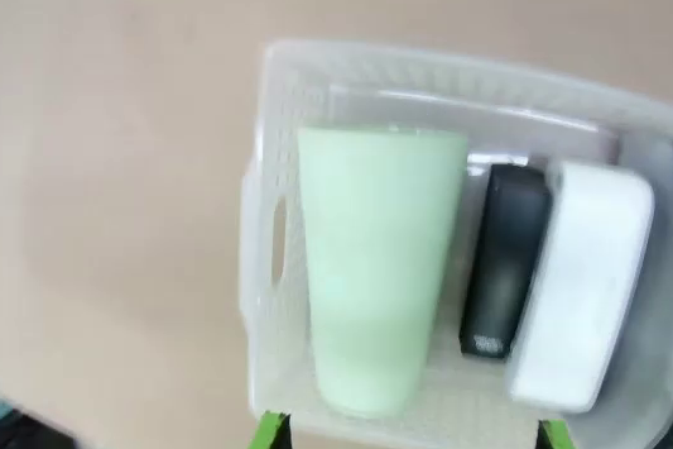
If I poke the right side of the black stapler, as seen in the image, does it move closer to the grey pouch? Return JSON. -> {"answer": "no"}
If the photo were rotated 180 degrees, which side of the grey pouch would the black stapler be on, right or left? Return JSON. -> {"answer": "right"}
